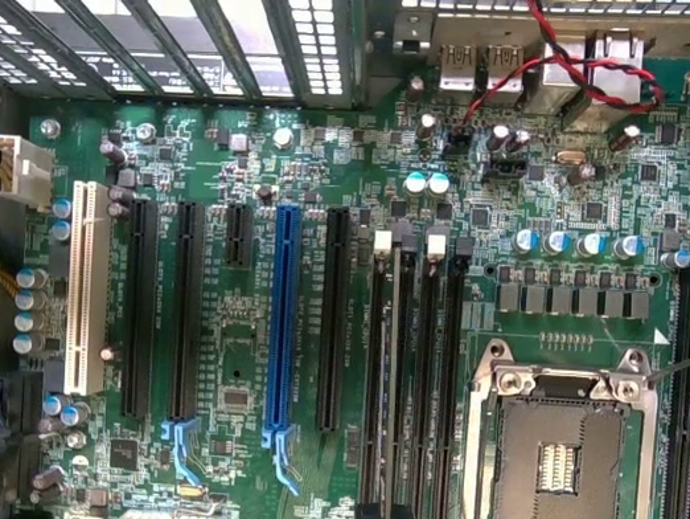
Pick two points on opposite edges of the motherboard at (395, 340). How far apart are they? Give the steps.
Physical span ≈ 27.4 cm
Opposite edges: (19, 351), (682, 332)
Span in the image = √((682 − 19)² + (351 − 332)²) = 663 px
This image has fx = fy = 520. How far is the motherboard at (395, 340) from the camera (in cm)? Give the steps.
Depth = focal length × physical span / span in the image = 520 × 27.4 / 663 = 21.5 cm
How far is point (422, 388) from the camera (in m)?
0.214
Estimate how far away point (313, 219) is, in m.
0.217
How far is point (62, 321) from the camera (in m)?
0.222
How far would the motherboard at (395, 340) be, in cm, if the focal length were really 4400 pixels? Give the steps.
Depth = focal length × physical span / span in the image = 4400 × 27.4 / 663 = 181.8 cm
